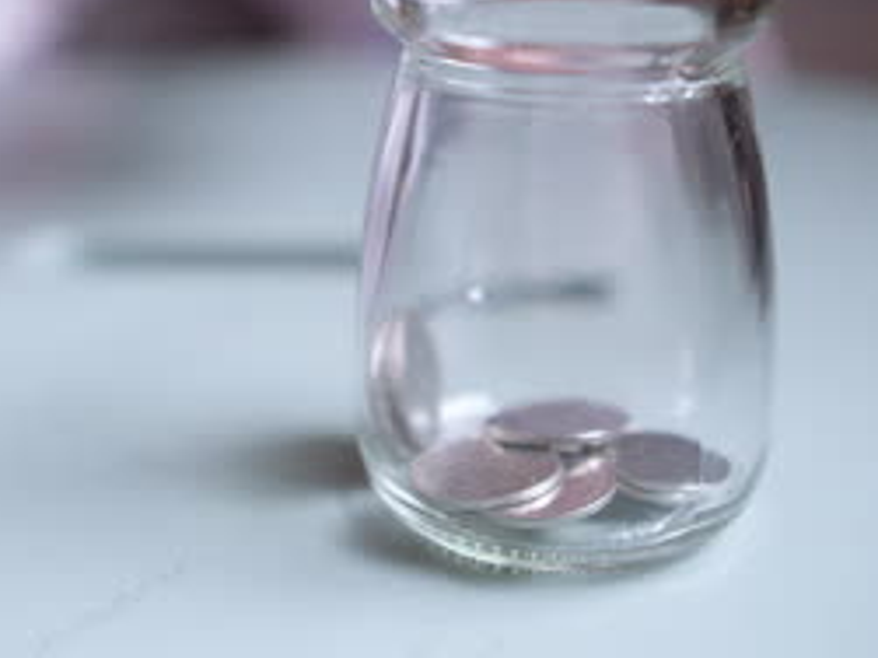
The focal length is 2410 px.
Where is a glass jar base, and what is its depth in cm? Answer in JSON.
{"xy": [564, 540], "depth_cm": 31.1}
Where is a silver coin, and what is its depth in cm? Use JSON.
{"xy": [484, 474], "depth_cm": 31.9}
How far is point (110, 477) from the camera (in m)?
0.345
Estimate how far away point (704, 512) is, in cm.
31.6
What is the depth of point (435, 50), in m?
0.319
